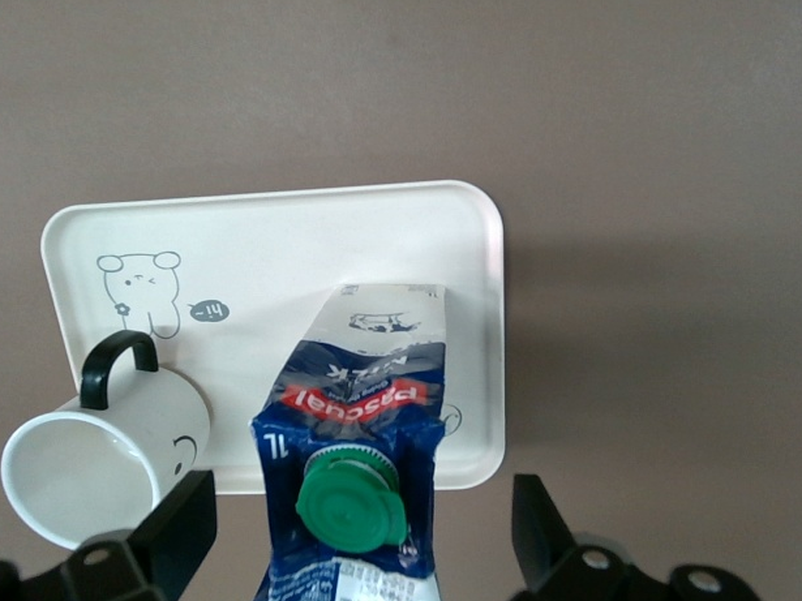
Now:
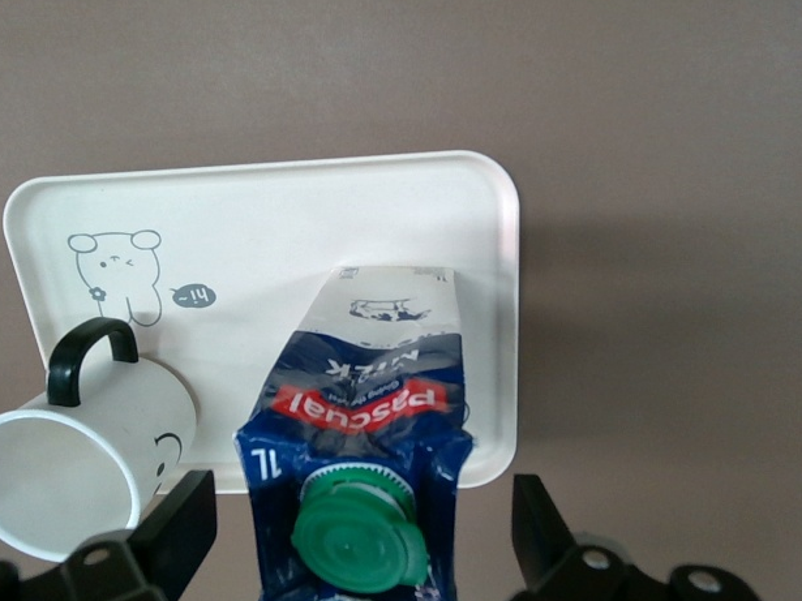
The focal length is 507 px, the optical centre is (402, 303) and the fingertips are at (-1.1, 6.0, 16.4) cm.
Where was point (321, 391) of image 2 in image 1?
[322, 390]
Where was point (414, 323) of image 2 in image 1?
[405, 334]
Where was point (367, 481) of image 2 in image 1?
[358, 459]
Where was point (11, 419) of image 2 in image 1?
[47, 420]
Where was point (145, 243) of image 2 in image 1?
[166, 263]
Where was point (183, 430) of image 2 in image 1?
[198, 434]
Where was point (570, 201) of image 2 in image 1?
[551, 225]
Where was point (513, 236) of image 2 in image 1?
[497, 257]
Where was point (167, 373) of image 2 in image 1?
[184, 382]
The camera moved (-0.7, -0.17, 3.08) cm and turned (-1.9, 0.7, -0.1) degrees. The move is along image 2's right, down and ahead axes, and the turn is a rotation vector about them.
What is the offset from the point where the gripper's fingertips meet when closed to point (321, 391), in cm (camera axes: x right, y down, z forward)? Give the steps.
Match in image 1: (322, 390)
Lens distortion: small
With the camera's turn undone = (322, 390) rotated by (1.9, -0.7, 0.1) degrees = (316, 373)
Disparity in y = 373 - 391 = -18 px
Pixels from centre = 373 - 303 = 70 px
Depth = (focal length * move down - pixels from centre * move ahead) / disparity = (507 * (-0.17) - 70 * 3.08) / (-18) = (-86.19 - 215.6) / (-18) = -301.79 / (-18) = 16.8 cm
Right of the camera = (x - centre x) * depth / focal length = (321 - 402) * 16.8 / 507 = -2.7 cm
Down from the camera = (y - centre y) * depth / focal length = (391 - 303) * 16.8 / 507 = 2.9 cm
From the fingertips = (right, down, depth) - fingertips = (-2.7, 2.9, 16.8) - (-1.1, 6.0, 16.4) = (-1.6, -3.1, 0.4) cm
Between the fingers? no
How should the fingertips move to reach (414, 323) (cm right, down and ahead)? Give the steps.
Match in image 1: (405, 334)
Lens distortion: small
With the camera's turn undone = (405, 334) rotated by (1.9, -0.7, 0.1) degrees = (399, 317)
Disparity in x = 399 - 414 = -15 px
Pixels from centre = 399 - 402 = -3 px
Depth = (focal length * move right - pixels from centre * move ahead) / disparity = (507 * (-0.7) - (-3) * 3.08) / (-15) = (-354.9 - (-9.24)) / (-15) = -345.66 / (-15) = 23.0 cm
Right of the camera = (x - centre x) * depth / focal length = (414 - 402) * 23.0 / 507 = 0.5 cm
Down from the camera = (y - centre y) * depth / focal length = (323 - 303) * 23.0 / 507 = 0.9 cm
From the fingertips = (right, down, depth) - fingertips = (0.5, 0.9, 23.0) - (-1.1, 6.0, 16.4) = (1.6, -5.1, 6.6) cm
Between the fingers? no
